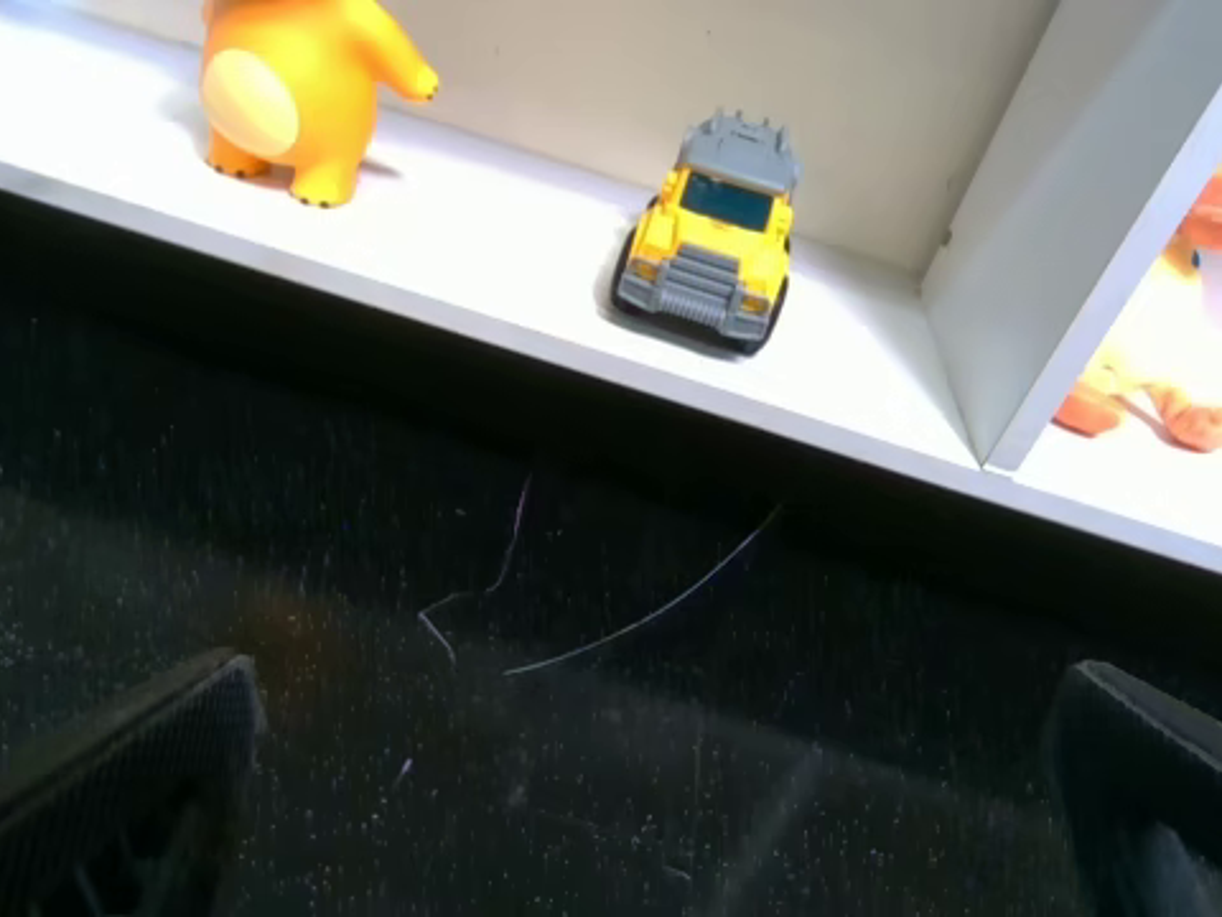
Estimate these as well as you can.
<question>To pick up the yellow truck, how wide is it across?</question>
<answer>53 millimeters or so.</answer>
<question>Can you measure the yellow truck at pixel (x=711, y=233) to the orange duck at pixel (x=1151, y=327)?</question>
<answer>~193 millimeters</answer>
